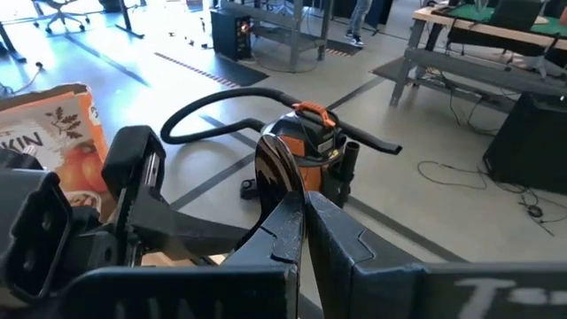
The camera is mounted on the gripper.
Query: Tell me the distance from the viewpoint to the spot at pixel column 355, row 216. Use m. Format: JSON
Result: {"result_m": 1.70}
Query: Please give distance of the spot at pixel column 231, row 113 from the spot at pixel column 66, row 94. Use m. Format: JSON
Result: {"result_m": 2.31}
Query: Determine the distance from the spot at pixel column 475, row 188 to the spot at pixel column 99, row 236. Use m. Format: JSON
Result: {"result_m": 2.25}
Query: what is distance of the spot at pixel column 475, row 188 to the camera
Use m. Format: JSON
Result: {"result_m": 1.91}
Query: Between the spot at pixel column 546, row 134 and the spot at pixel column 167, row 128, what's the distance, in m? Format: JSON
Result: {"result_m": 2.34}
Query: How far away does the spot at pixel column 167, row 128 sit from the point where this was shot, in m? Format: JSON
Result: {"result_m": 2.02}
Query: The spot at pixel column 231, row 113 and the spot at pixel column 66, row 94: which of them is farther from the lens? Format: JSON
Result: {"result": "spot at pixel column 231, row 113"}
